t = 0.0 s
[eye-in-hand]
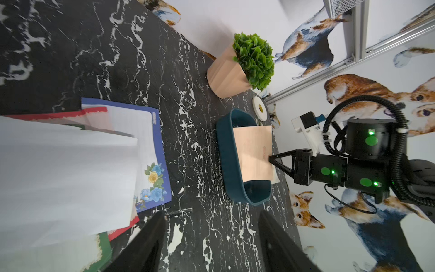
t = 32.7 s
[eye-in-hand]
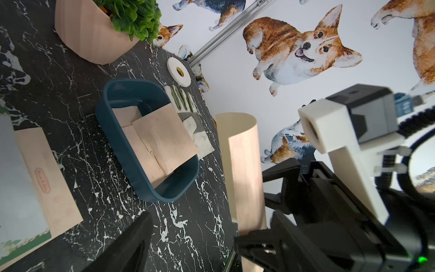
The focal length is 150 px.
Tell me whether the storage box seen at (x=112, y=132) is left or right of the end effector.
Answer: left
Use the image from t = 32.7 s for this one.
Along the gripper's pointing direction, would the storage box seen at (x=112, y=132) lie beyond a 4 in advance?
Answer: yes
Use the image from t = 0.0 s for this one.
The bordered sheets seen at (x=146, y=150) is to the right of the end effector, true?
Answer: no
